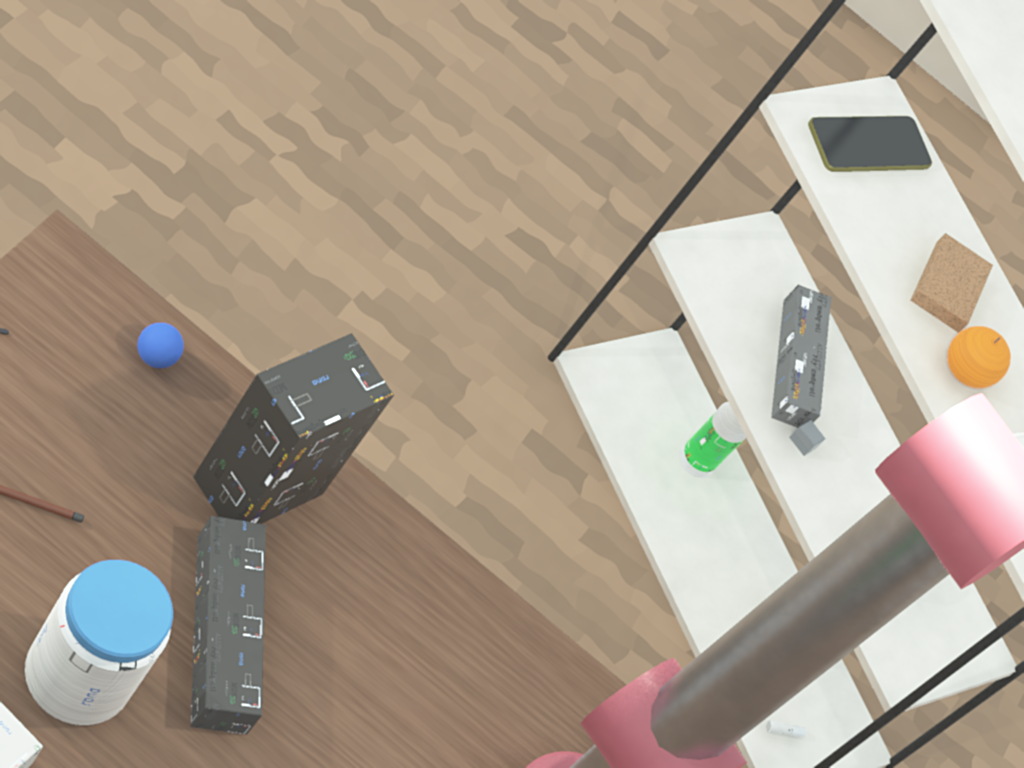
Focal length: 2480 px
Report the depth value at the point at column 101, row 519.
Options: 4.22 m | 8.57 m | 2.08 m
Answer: 2.08 m
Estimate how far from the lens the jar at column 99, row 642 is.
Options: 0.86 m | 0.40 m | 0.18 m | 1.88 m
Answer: 1.88 m
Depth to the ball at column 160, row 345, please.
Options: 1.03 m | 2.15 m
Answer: 2.15 m
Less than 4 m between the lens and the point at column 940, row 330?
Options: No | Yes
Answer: Yes
